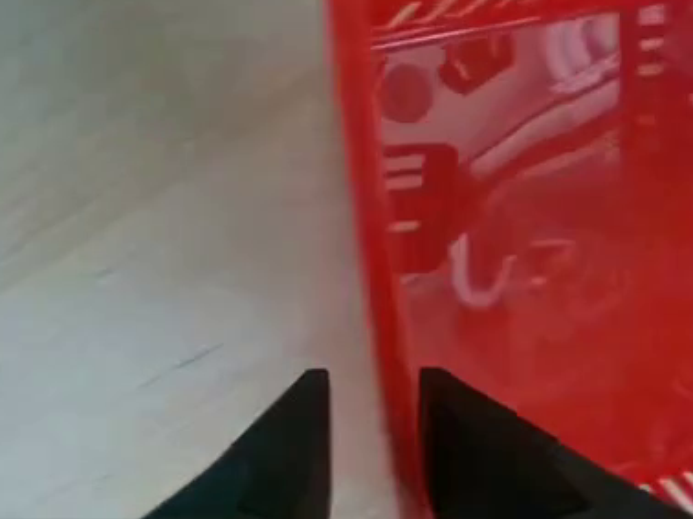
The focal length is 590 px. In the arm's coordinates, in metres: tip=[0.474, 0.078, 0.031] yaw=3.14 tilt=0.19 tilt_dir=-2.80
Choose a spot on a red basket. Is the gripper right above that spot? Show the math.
Red basket: pixel (624, 131)
Where the gripper would land: (324, 334)
Offset right in the image ≈ 0.066 m
Offset up in the image ≈ 0.048 m
Image right, in the arm's axes = (cos(yaw), sin(yaw)) = (cos(3.14), sin(3.14)) = (-1.000, 0.002)
Image up, in the arm's axes = (-sin(yaw), cos(yaw)) = (-0.002, -1.000)
Move = offset right × image right + offset up × image up = 0.066 × (-1.000, 0.002) + 0.048 × (-0.002, -1.000) = (-0.066, -0.048) m
New position = tip + move = (0.474, 0.078) + (-0.066, -0.048) = (0.408, 0.030) m
Distance to move = √((-0.066)² + (-0.048)²) = 0.082 m
Lined up (within 0.02 m)? 0.082 ≥ 0.02, so no
